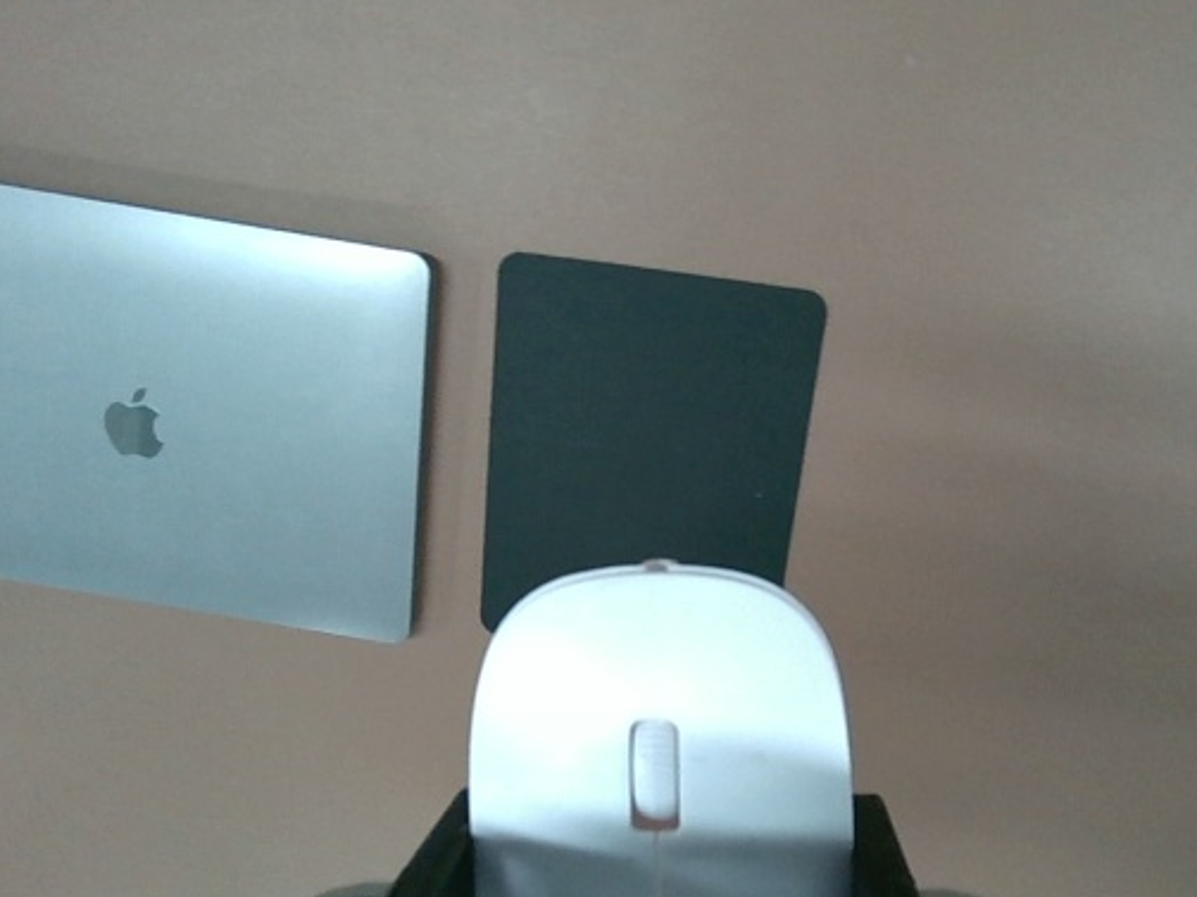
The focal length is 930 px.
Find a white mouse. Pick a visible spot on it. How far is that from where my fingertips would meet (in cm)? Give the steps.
Where the fingertips would meet: at (668, 865), depth ~ 16.4 cm
White mouse: at (662, 745), depth ~ 14.3 cm
Ahead = object depth - fingertip depth = 14.3 - 16.4 = -2.1 cm
Right of the fingertips ~ 0.1 cm
Down from the fingertips ~ -2.7 cm
Distance = sqrt(ahead**2 + right**2 + down**2) = sqrt((-2.1)**2 + 0.1**2 + (-2.7)**2) = 3.4 cm
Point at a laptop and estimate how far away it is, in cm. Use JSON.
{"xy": [191, 389], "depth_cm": 46.8}
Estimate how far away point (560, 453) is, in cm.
47.9
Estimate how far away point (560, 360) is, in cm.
46.4
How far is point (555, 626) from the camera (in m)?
0.144
